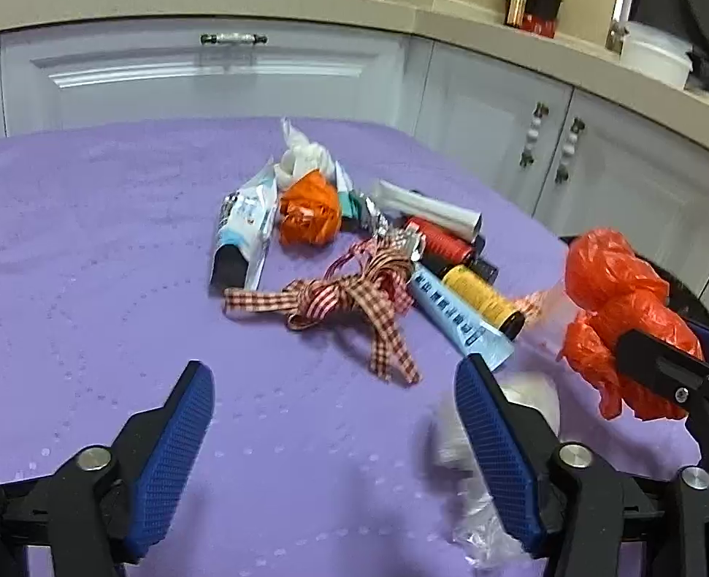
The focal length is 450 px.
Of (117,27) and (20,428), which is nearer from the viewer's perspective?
(20,428)

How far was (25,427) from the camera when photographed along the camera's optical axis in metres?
0.142

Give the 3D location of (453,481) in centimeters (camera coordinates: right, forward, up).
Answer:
(4.1, 17.0, -8.0)

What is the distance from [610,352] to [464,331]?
88mm

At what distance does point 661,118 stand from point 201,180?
0.617 m

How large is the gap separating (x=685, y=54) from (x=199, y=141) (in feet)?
3.315

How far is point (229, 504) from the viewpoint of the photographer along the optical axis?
0.475 feet

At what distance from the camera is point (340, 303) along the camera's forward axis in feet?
0.728

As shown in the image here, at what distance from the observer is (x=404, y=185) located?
39.7 cm

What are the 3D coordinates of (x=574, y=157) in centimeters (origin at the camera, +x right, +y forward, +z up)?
(37.5, 67.2, 21.4)

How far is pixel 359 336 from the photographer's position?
232 millimetres

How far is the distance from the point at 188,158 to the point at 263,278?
194 millimetres

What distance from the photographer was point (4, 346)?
0.556 ft

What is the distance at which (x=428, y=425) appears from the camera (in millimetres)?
192

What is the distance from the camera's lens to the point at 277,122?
50.5 cm

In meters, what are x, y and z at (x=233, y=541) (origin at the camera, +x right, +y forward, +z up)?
(-0.040, 0.133, -0.088)

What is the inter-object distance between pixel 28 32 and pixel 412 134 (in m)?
0.797

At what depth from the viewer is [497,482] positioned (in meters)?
0.086

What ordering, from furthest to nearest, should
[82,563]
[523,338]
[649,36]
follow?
[649,36] > [523,338] > [82,563]

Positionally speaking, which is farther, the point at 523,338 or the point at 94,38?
the point at 94,38

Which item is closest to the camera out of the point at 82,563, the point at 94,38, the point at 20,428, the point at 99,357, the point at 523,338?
the point at 82,563

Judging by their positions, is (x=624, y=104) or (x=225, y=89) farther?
(x=225, y=89)
